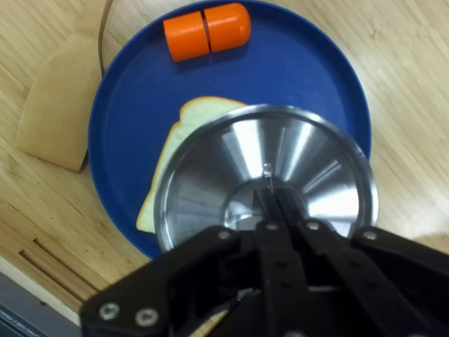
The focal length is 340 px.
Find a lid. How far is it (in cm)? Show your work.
Location: (257, 150)
Edges: (157, 183), (369, 165)
Size in pixels = √((369 − 157)² + (183 − 165)²) = 213 px
Physical size ≈ 11.1 cm
Depth = focal length × physical size ÷ size in pixels = 340 × 11.1 ÷ 213 = 17.7 cm
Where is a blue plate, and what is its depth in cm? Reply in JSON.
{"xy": [288, 70], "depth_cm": 30.8}
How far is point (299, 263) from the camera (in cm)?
9.8
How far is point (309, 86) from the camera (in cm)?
31.1
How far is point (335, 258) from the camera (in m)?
0.100
